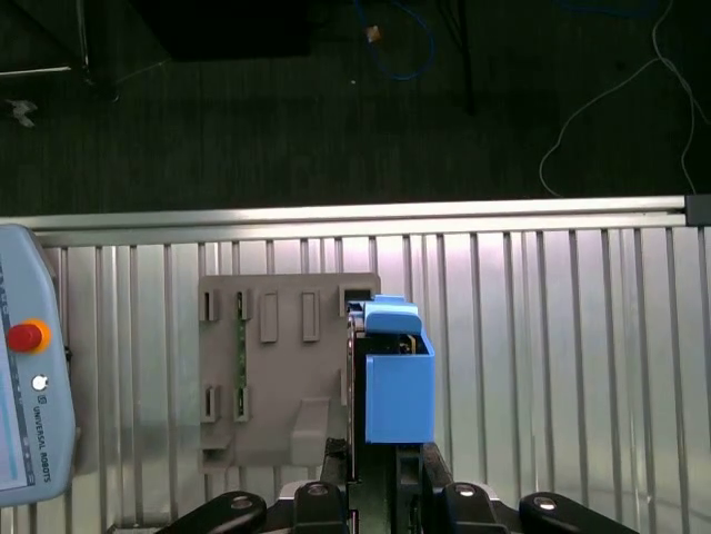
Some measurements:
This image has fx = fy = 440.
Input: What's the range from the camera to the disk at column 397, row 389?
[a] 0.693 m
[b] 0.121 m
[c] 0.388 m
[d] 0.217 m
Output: [b]
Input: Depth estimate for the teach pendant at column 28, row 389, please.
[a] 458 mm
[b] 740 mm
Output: [a]
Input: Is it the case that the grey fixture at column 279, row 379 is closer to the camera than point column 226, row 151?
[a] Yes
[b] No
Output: [a]
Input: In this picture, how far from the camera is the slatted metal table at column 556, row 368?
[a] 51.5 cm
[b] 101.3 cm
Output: [a]
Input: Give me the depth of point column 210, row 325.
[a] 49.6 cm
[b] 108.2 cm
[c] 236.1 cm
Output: [a]
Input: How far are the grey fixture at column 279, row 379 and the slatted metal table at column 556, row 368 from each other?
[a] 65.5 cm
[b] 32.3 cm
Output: [b]
